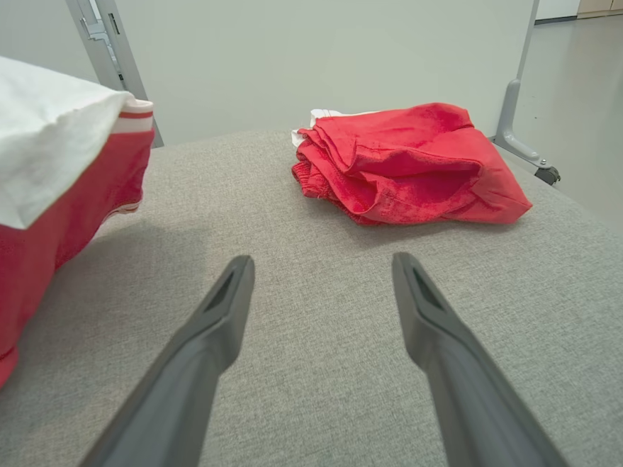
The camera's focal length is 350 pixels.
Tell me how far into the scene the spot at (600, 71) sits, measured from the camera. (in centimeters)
196.8

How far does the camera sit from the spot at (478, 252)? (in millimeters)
249

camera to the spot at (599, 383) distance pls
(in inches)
7.1

